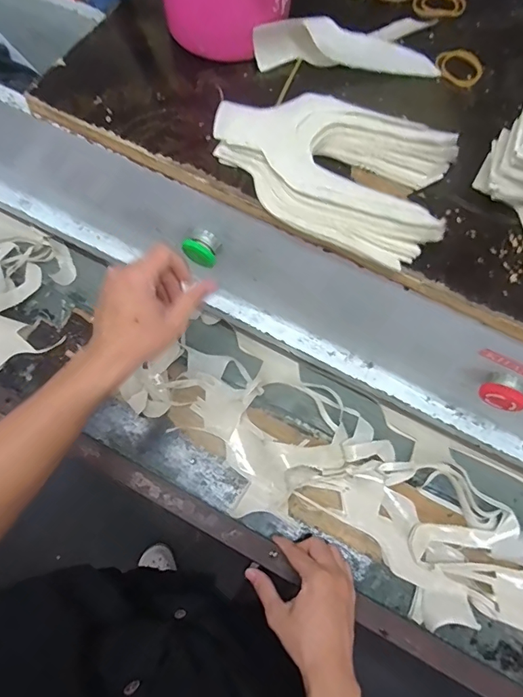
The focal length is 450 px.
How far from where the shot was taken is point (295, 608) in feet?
1.498

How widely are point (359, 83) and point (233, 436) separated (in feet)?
1.371

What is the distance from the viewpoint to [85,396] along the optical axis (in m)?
0.411

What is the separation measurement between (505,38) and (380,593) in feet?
2.021

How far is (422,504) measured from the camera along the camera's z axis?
57.5cm

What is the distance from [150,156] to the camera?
0.386m

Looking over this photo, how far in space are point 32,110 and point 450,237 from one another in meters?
0.388

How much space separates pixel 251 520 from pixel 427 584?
8.63 inches

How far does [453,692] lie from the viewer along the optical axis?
126.2 centimetres

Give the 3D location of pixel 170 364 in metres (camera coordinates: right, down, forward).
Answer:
(-0.125, 0.023, 0.619)

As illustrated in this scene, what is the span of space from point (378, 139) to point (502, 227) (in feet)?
0.408

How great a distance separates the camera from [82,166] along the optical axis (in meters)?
0.712

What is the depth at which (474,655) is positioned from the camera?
0.517 meters

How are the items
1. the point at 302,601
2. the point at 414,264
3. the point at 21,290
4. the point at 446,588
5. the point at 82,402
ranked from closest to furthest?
the point at 414,264 < the point at 82,402 < the point at 302,601 < the point at 446,588 < the point at 21,290

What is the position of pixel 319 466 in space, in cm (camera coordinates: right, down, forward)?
(7.1, 14.5, 55.5)

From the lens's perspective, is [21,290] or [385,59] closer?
[385,59]

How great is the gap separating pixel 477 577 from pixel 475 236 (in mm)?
407

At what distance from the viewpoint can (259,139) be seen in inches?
14.33

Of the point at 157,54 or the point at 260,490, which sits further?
the point at 260,490

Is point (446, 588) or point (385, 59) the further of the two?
point (446, 588)

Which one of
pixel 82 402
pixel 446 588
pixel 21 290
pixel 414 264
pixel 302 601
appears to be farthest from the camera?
pixel 21 290

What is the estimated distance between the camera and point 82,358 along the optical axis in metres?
0.422

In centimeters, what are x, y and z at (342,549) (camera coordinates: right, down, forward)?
(10.0, 24.8, 55.4)
